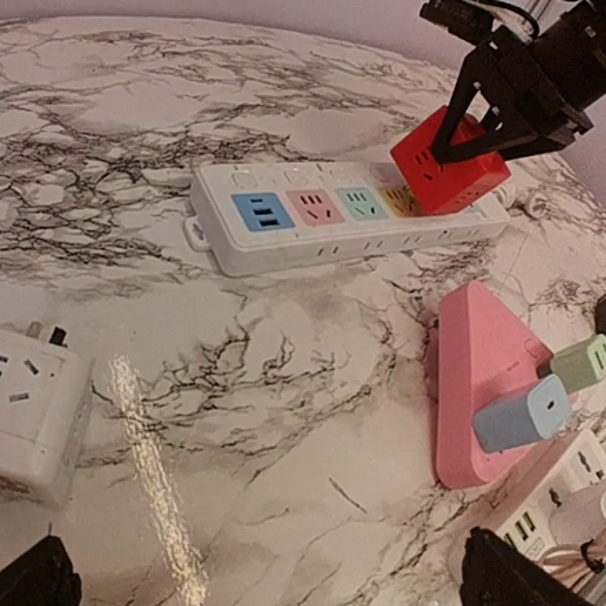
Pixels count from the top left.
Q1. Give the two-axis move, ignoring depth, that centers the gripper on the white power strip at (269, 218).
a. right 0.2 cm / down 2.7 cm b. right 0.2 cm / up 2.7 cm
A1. b

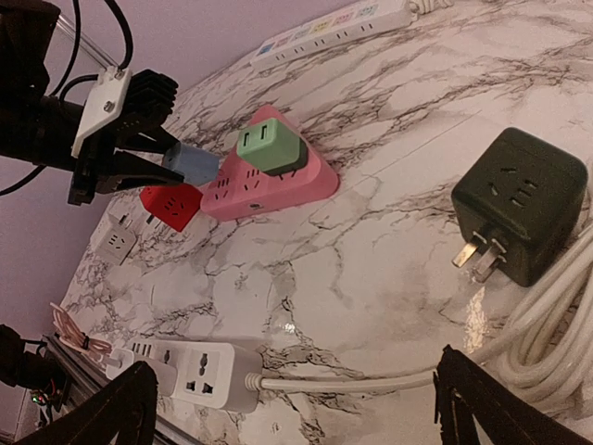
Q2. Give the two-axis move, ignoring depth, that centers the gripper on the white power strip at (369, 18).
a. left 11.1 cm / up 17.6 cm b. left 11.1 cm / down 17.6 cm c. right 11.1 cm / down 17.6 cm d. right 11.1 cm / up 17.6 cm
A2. d

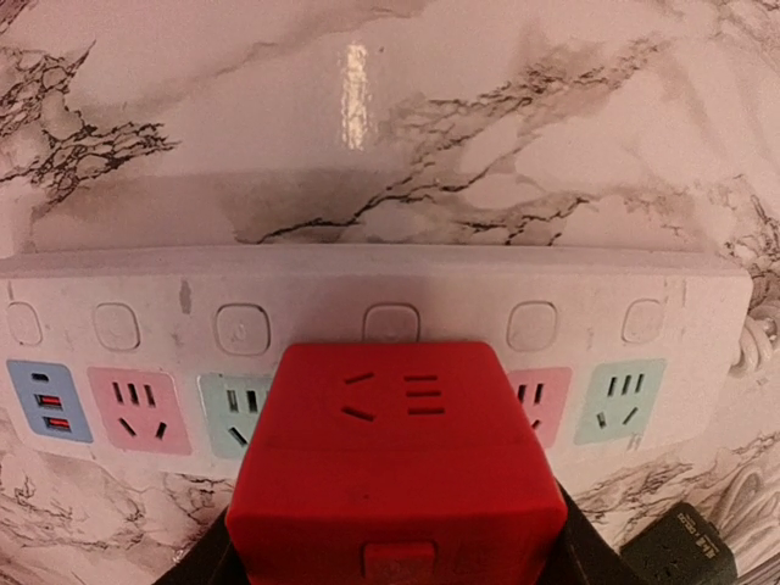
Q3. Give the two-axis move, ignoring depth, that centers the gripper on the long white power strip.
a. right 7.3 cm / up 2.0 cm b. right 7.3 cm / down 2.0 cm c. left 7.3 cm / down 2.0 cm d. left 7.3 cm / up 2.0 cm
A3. d

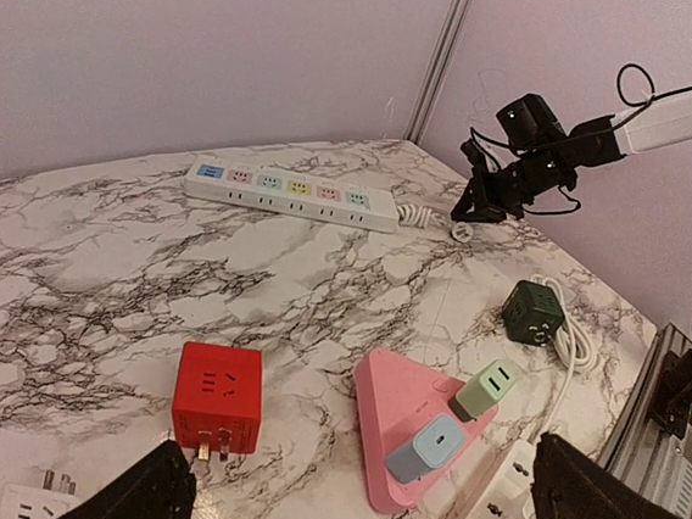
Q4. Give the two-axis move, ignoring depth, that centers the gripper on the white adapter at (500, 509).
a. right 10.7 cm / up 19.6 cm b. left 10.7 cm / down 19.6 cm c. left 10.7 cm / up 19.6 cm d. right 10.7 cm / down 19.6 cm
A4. d

